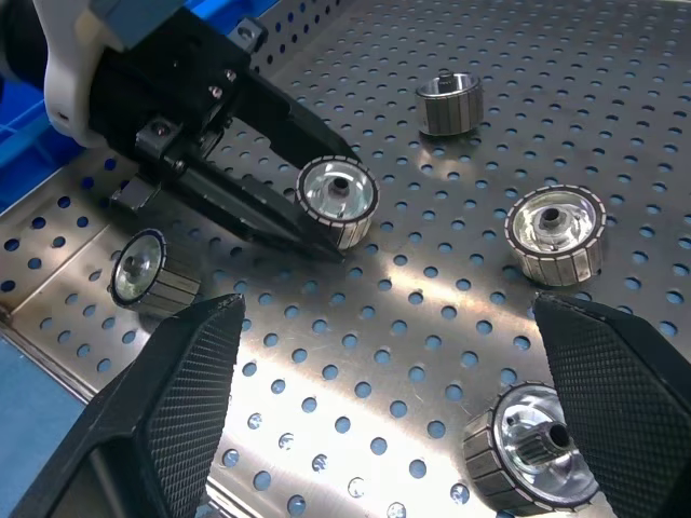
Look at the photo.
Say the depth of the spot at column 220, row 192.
7.0 inches.
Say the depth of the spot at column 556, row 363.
3.6 inches.
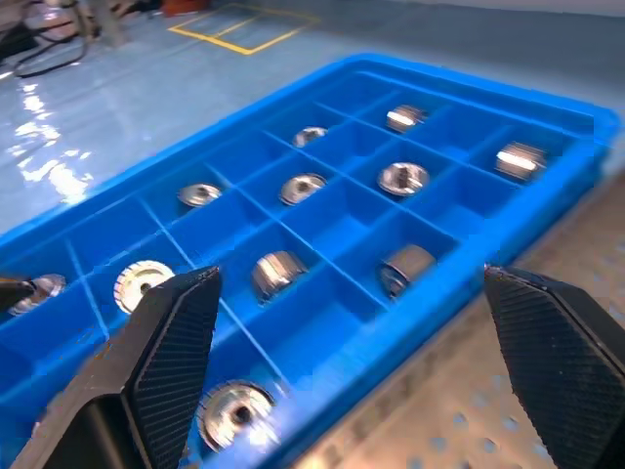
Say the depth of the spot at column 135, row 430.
2.4 inches.
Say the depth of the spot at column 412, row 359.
7.8 inches.
